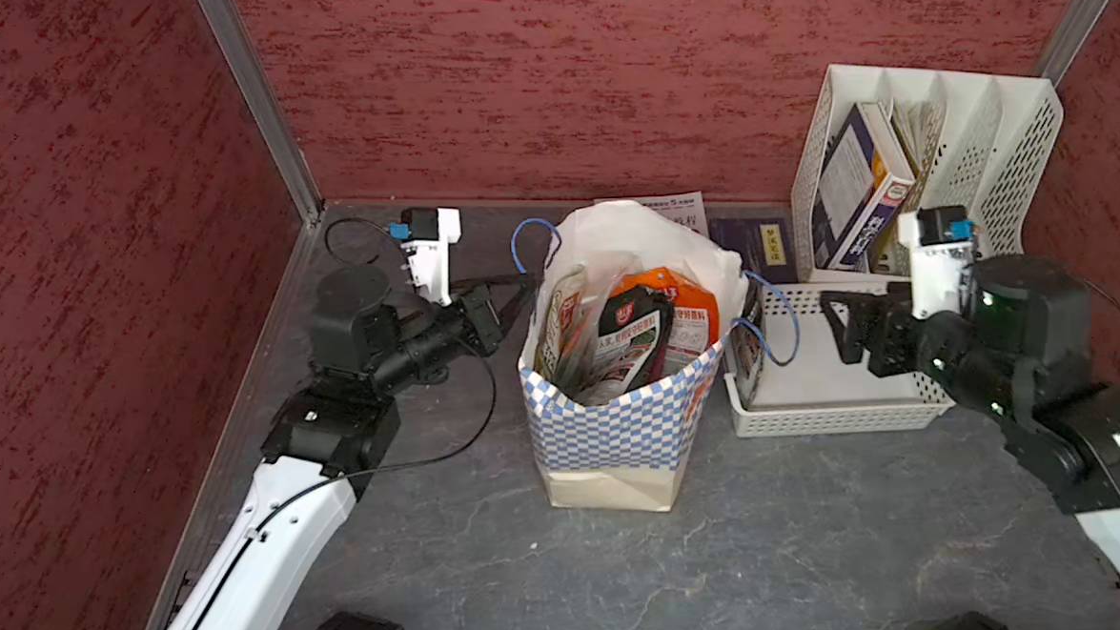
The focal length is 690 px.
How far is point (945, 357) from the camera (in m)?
0.55
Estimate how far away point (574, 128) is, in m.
1.14
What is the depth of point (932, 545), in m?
0.86
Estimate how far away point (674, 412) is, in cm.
72.9
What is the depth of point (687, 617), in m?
0.81
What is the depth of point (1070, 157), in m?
1.01
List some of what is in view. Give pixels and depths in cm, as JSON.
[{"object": "blue white box", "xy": [866, 175], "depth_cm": 98.6}]
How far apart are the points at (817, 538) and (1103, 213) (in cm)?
59.2
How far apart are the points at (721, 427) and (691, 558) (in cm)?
18.4
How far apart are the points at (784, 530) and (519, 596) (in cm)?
33.9
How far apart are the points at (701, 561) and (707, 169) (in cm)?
64.9
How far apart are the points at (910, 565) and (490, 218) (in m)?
0.83
